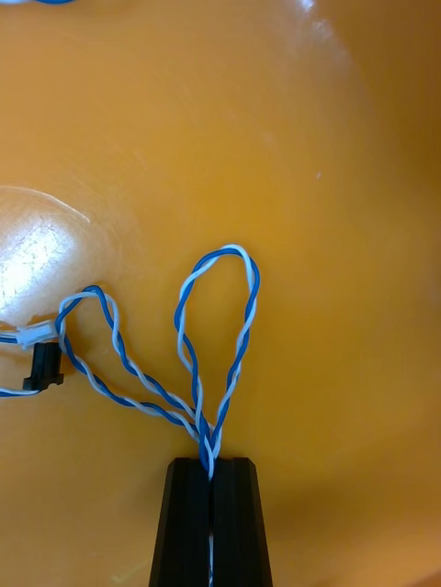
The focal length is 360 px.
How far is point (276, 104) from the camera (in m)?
0.068
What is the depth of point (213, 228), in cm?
7.6
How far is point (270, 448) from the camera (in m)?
0.094
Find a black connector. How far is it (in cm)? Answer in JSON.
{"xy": [46, 361], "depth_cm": 8.1}
